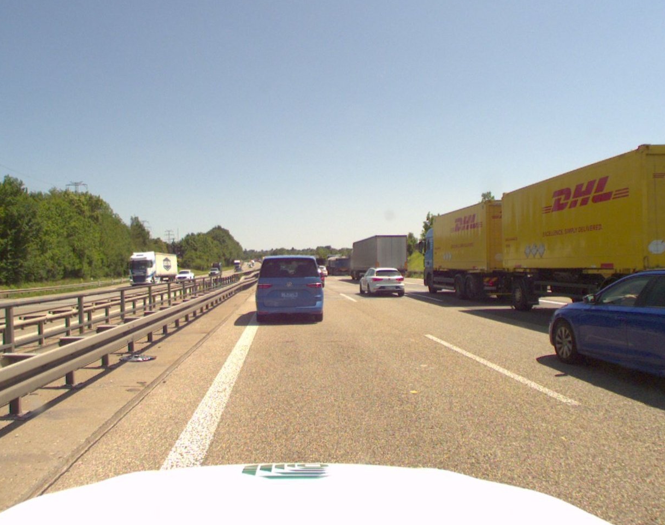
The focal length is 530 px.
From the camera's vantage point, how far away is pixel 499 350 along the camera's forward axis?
389 inches

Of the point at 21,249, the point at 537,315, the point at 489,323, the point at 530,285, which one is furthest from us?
the point at 21,249

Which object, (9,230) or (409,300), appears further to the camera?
(9,230)

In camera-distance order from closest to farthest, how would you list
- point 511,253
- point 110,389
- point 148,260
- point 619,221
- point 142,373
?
1. point 110,389
2. point 142,373
3. point 619,221
4. point 511,253
5. point 148,260

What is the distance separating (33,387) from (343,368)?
4.48 meters

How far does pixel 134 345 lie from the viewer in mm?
8968

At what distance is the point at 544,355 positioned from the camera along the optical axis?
935 centimetres

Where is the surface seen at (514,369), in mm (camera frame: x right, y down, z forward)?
(2585, 1536, 7998)

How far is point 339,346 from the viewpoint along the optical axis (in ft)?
32.8

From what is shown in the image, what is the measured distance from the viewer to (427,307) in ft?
63.7

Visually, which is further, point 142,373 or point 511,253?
point 511,253

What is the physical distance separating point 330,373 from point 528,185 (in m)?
12.2

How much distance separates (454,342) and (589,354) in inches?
115

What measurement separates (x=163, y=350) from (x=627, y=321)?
23.2ft

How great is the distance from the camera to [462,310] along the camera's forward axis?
18554 mm

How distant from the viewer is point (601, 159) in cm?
1355

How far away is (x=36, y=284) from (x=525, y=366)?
59150 millimetres

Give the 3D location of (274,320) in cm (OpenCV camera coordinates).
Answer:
(-174, 165, 1527)

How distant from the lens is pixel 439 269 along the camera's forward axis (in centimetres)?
2770

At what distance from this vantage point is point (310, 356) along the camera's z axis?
9051 mm

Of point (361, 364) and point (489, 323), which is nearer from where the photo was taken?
point (361, 364)

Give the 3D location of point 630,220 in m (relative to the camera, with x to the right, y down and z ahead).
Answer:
(6.51, -0.92, 12.51)

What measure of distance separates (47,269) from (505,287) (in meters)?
55.0
